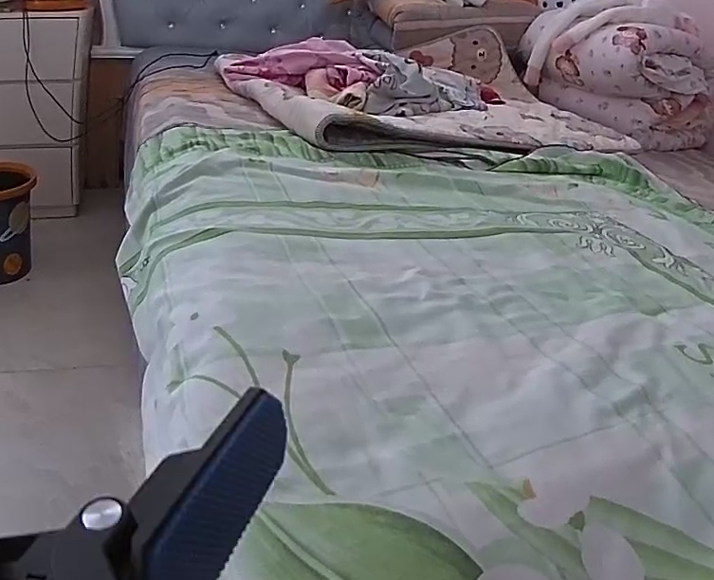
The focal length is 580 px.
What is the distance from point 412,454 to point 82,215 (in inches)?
75.11

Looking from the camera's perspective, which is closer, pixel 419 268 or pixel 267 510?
pixel 267 510

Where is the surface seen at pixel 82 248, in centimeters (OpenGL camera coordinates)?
(-89.7, 10.5, -172.8)

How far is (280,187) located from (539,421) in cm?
50.4

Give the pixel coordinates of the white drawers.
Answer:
(8, 100)

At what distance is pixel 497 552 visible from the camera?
11.60 inches

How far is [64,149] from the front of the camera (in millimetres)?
1748

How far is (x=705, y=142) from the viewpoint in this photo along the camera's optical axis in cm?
181.1

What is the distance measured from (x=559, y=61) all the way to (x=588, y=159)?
2.278 ft

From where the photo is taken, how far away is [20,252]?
1490 mm

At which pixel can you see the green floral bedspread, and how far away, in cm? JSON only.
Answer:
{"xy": [480, 342], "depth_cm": 49.8}

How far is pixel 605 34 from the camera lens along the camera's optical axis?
155.6cm

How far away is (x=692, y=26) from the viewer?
1.59m

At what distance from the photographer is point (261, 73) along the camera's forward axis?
138.5 centimetres

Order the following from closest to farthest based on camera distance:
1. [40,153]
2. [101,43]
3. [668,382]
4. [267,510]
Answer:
[267,510] < [668,382] < [40,153] < [101,43]

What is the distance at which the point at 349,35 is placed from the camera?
2.14 m

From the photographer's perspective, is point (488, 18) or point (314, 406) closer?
point (314, 406)

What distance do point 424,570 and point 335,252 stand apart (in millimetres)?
399

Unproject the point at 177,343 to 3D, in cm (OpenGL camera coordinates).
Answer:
(-14.9, -4.5, -46.3)
